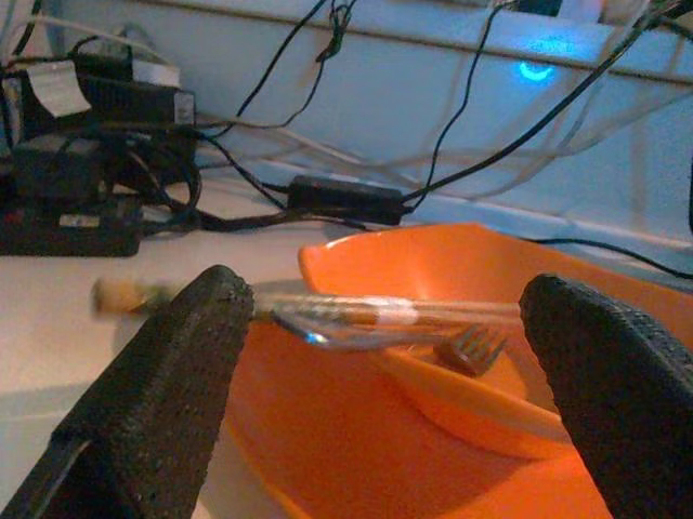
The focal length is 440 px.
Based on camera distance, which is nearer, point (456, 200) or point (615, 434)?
point (615, 434)

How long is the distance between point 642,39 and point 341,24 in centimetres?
29.2

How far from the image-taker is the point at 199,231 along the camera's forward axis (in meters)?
0.387

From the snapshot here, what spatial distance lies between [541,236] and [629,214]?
0.098 meters

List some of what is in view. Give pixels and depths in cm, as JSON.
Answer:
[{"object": "fork", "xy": [460, 348], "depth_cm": 21.1}]

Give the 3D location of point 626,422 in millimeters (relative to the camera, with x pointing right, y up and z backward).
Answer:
(43, -25, -66)

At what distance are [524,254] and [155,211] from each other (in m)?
0.313

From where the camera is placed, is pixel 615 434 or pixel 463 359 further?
pixel 463 359

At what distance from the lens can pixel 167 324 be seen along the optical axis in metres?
0.074

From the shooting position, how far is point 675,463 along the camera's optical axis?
58 millimetres

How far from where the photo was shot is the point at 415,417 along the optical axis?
190 mm

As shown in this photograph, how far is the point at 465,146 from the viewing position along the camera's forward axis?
48.5 cm

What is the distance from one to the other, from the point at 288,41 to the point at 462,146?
22.9 cm

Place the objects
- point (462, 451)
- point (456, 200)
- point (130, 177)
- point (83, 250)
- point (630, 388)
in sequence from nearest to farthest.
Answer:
point (630, 388)
point (462, 451)
point (83, 250)
point (130, 177)
point (456, 200)

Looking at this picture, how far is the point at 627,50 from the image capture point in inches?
16.51

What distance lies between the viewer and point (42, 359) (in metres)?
0.206

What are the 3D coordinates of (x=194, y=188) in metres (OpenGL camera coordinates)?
(-0.136, 0.064, -0.383)

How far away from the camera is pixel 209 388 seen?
77mm
